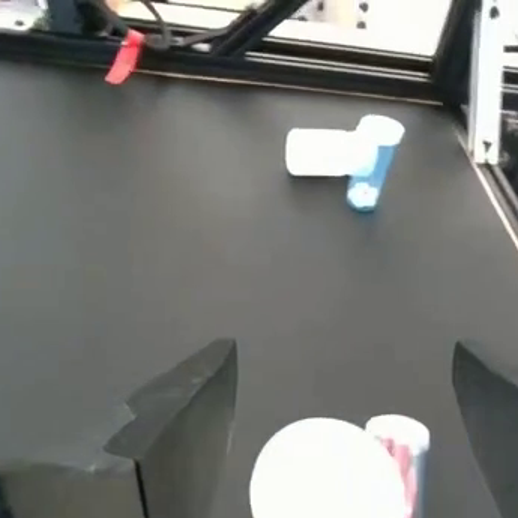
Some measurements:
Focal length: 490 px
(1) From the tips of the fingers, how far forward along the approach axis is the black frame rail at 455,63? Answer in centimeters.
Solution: 40.7
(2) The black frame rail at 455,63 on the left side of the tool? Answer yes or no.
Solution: No
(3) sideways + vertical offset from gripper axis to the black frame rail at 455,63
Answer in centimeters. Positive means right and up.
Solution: (13.4, 8.7)
